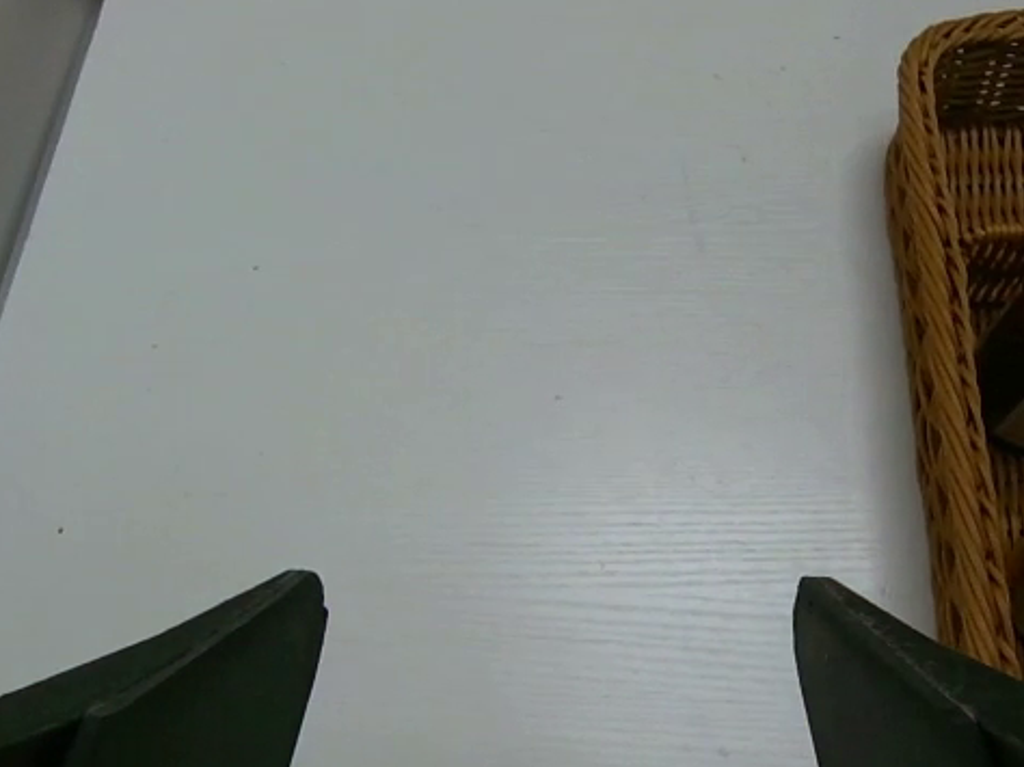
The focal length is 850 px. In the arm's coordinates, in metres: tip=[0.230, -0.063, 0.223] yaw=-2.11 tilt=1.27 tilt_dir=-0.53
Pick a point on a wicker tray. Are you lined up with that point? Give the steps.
Wicker tray: pixel (1001, 91)
Going straight down, the gripper lands at: (592, 739)
Error right in the image ≈ 0.204 m
Error up in the image ≈ 0.305 m
Image right, in the arm's axes = (cos(yaw), sin(yaw)) = (cos(-2.11), sin(-2.11)) = (-0.513, -0.858)
Image up, in the arm's axes = (-sin(yaw), cos(yaw)) = (0.858, -0.513)
Move = error right × image right + error up × image up = 0.204 × (-0.513, -0.858) + 0.305 × (0.858, -0.513) = (0.157, -0.331) m
Target = tip + move = (0.230, -0.063) + (0.157, -0.331) = (0.387, -0.394) m
Distance to move = √(0.157² + (-0.331)²) = 0.366 m
Lined up (within 0.02 m)? 0.366 ≥ 0.02, so no
